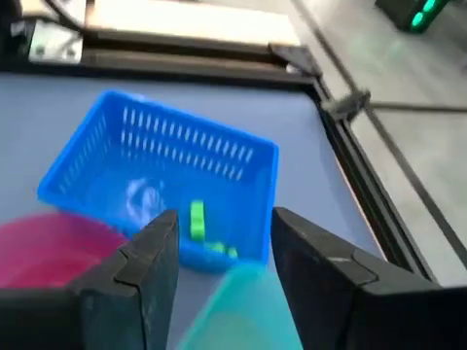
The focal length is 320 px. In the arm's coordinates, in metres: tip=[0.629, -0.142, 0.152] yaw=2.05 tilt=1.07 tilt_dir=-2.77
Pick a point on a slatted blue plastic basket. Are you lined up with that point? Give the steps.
Slatted blue plastic basket: at (161, 180)
Where the gripper would land, going straight down: (167, 332)
Gap right in the image: about -0.014 m
Gap up in the image: about 0.125 m
Image right, in the arm's axes = (cos(yaw), sin(yaw)) = (cos(2.05), sin(2.05)) = (-0.461, 0.887)
Image up, in the arm's axes = (-sin(yaw), cos(yaw)) = (-0.887, -0.461)
Move = gap right * image right + gap up * image up = -0.014 * (-0.461, 0.887) + 0.125 * (-0.887, -0.461) = (-0.104, -0.070) m
Goal = tip + move = (0.629, -0.142) + (-0.104, -0.070) = (0.525, -0.212) m
Distance to move = sqrt((-0.104)^2 + (-0.070)^2) = 0.125 m
Lined up (within 0.02 m)? 0.125 >= 0.02, so no
